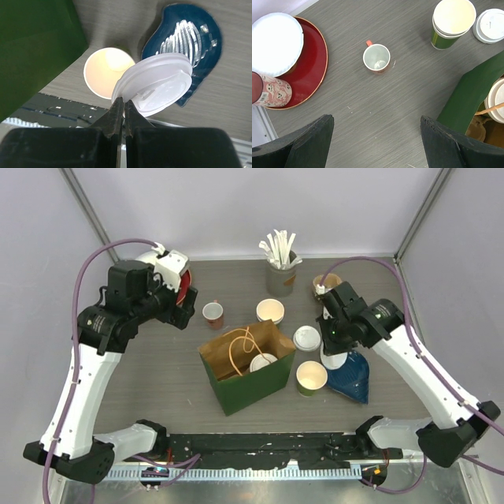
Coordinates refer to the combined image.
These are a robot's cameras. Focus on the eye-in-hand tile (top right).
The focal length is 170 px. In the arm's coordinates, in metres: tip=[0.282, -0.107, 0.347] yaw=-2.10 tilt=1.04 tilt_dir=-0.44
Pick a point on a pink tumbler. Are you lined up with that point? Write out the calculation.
Pink tumbler: pixel (265, 89)
Going straight down, the gripper lands at: (395, 121)
Error right in the image ≈ -0.316 m
Error up in the image ≈ 0.081 m
Image right, in the arm's axes = (cos(yaw), sin(yaw)) = (cos(-2.10), sin(-2.10)) = (-0.505, -0.863)
Image up, in the arm's axes = (-sin(yaw), cos(yaw)) = (0.863, -0.505)
Move = error right × image right + error up × image up = -0.316 × (-0.505, -0.863) + 0.081 × (0.863, -0.505) = (0.229, 0.232) m
Target = tip + move = (0.282, -0.107) + (0.229, 0.232) = (0.511, 0.125) m
Distance to move = √(0.229² + 0.232²) = 0.326 m
Lined up (within 0.02 m)? 0.326 ≥ 0.02, so no
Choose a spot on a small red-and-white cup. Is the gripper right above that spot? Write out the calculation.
Small red-and-white cup: pixel (377, 58)
Going straight down, the gripper lands at: (395, 121)
Error right in the image ≈ -0.046 m
Error up in the image ≈ 0.178 m
Image right, in the arm's axes = (cos(yaw), sin(yaw)) = (cos(-2.10), sin(-2.10)) = (-0.505, -0.863)
Image up, in the arm's axes = (-sin(yaw), cos(yaw)) = (0.863, -0.505)
Move = error right × image right + error up × image up = -0.046 × (-0.505, -0.863) + 0.178 × (0.863, -0.505) = (0.177, -0.050) m
Target = tip + move = (0.282, -0.107) + (0.177, -0.050) = (0.459, -0.157) m
Distance to move = √(0.177² + (-0.050)²) = 0.184 m
Lined up (within 0.02 m)? 0.184 ≥ 0.02, so no
